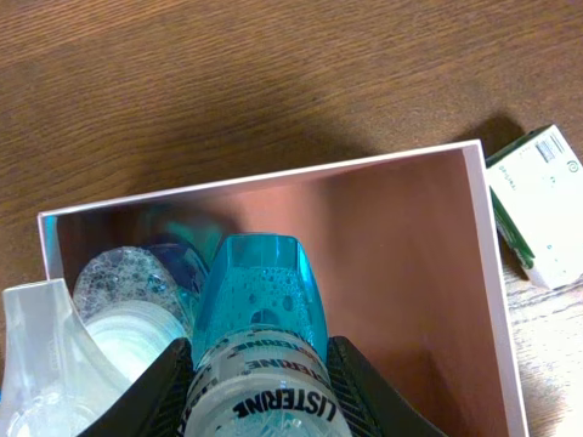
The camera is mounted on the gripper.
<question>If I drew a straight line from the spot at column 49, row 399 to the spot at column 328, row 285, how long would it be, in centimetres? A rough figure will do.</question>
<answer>19 cm.</answer>
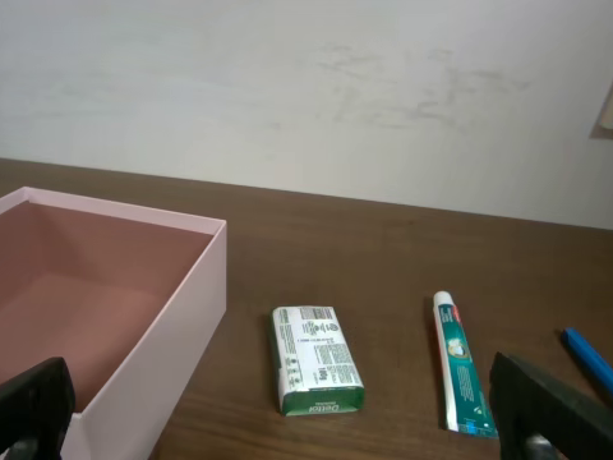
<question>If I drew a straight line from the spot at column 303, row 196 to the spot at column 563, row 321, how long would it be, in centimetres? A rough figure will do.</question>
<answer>35 cm.</answer>
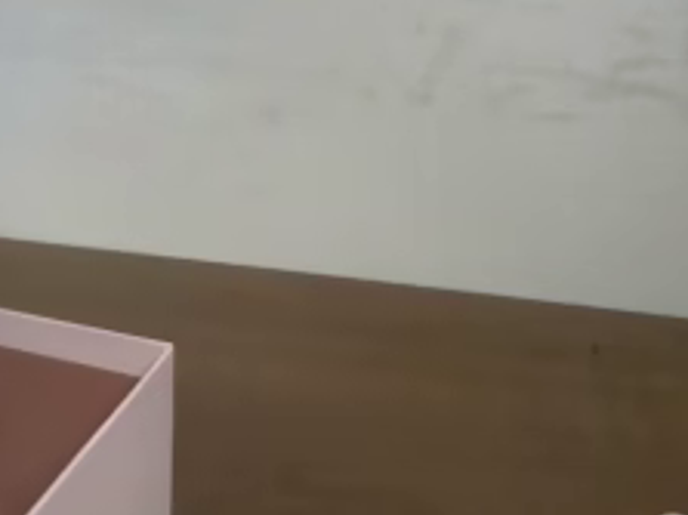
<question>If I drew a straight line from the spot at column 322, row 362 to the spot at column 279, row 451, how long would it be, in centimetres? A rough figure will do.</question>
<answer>9 cm.</answer>
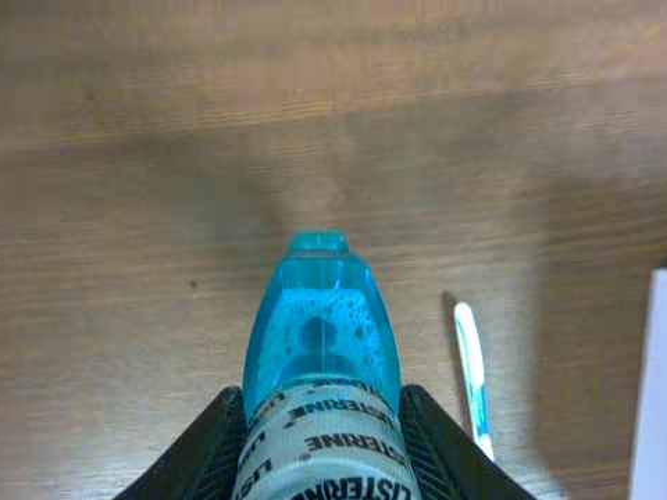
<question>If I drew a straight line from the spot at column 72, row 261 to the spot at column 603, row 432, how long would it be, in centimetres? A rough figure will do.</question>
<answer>34 cm.</answer>
